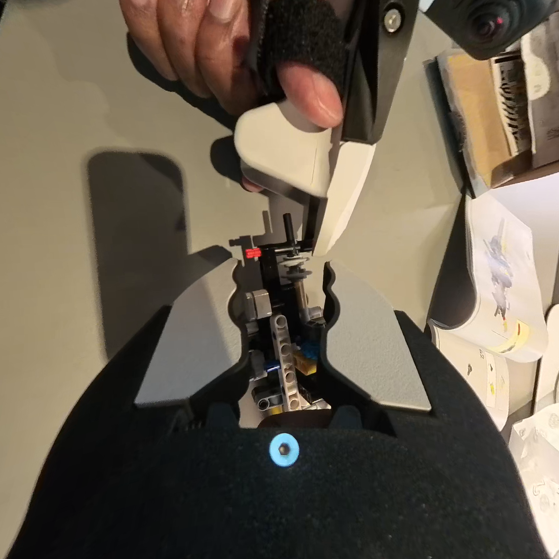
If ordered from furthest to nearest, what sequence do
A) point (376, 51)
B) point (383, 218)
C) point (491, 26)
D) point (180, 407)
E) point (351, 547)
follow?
point (383, 218) > point (491, 26) > point (376, 51) > point (180, 407) > point (351, 547)

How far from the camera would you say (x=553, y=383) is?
1.067 feet

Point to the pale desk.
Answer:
(70, 118)

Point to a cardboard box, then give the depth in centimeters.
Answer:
(486, 112), 25.8 centimeters

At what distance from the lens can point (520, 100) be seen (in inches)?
11.03

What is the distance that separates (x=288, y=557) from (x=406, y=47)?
13.9cm

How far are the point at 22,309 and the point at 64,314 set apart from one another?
0.055 ft

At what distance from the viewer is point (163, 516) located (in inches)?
1.65

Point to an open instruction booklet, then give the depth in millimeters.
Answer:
(499, 286), 228 millimeters

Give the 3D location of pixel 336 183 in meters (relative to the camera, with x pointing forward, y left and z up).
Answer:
(0.108, -0.026, 0.042)

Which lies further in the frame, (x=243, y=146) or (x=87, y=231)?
(x=87, y=231)

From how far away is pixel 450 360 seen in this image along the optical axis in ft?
0.75

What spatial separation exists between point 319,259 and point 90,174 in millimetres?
151

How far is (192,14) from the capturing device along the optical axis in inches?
3.94

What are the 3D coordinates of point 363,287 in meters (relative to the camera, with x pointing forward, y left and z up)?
(0.105, -0.037, -0.003)

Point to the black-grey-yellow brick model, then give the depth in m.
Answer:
(282,350), 0.136 m

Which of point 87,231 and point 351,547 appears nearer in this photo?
point 351,547

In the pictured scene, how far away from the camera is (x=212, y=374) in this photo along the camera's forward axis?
6.9 cm

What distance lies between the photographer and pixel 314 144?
0.11 meters

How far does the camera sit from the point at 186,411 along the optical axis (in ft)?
0.20

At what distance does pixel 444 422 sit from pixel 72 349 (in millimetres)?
168
